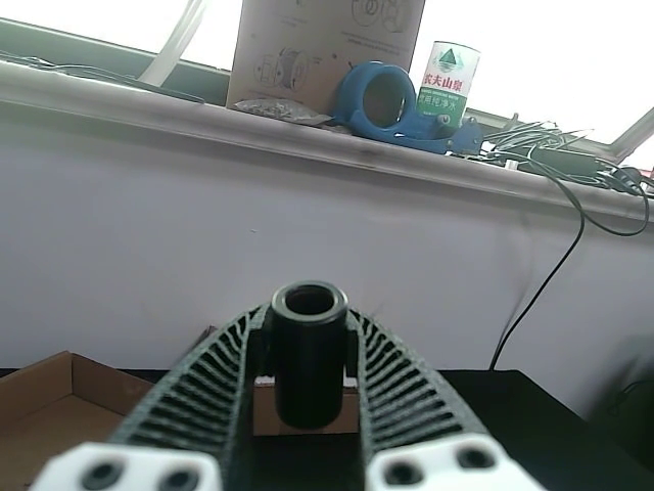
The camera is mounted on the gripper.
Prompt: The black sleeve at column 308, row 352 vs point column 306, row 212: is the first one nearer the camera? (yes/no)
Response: yes

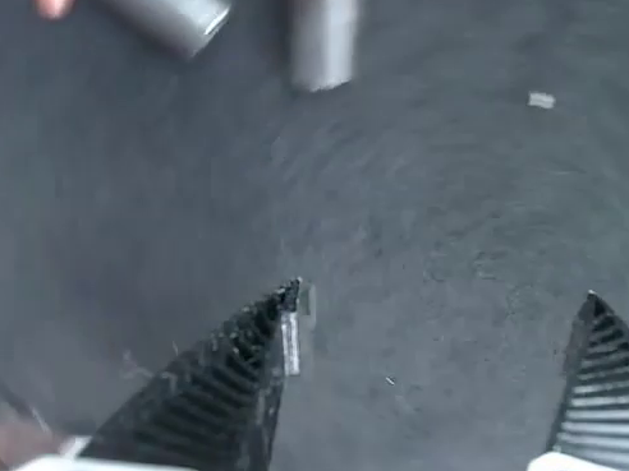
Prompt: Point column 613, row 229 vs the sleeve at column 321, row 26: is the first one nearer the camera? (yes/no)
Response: no

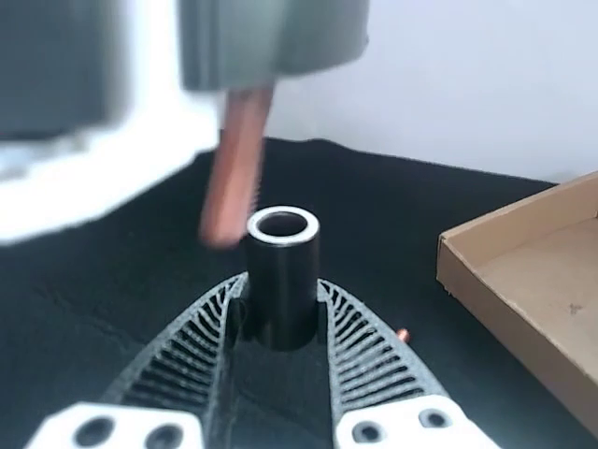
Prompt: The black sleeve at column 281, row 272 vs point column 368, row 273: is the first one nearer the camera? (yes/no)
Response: yes

